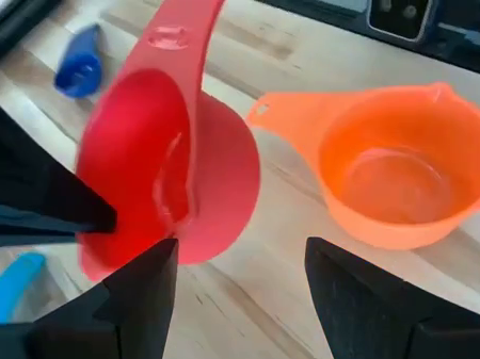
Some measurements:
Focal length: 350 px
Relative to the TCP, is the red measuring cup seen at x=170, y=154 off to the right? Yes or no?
no

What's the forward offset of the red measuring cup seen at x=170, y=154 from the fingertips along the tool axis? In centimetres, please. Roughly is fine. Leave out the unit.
6

